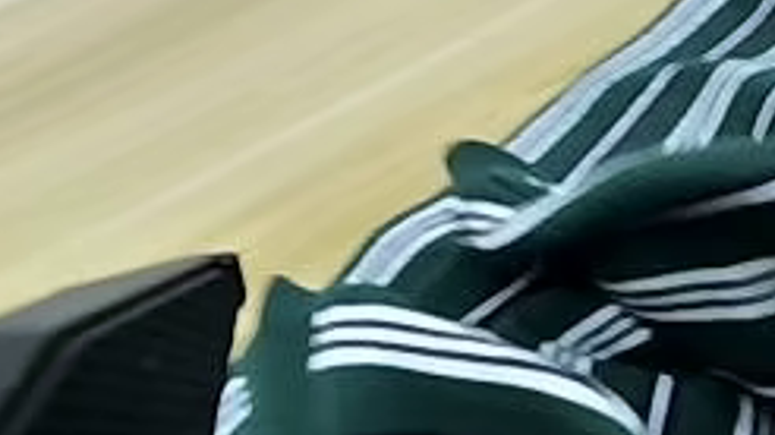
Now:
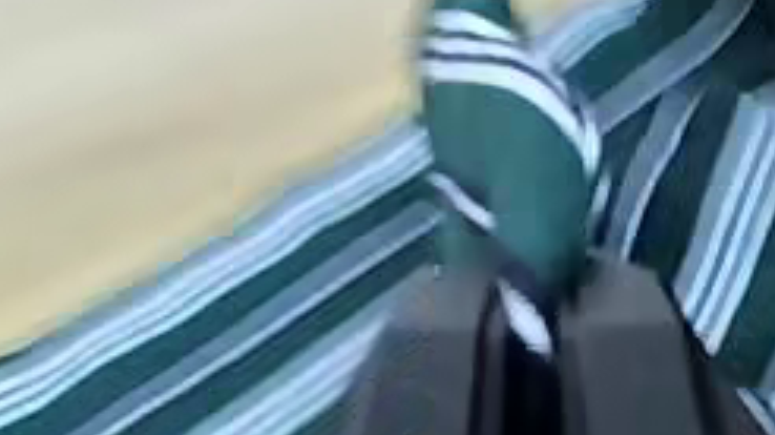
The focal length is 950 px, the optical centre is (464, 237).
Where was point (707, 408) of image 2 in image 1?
on the gripper
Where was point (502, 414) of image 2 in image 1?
on the gripper
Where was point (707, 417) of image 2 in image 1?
on the gripper
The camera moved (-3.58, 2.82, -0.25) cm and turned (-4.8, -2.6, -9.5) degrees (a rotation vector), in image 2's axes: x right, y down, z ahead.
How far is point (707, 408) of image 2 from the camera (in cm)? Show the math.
Match in image 1: it moves with the camera, so can't triangulate
Estimated depth ~ 6.7 cm
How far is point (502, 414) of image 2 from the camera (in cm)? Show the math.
Match in image 1: it moves with the camera, so can't triangulate
Estimated depth ~ 6.8 cm
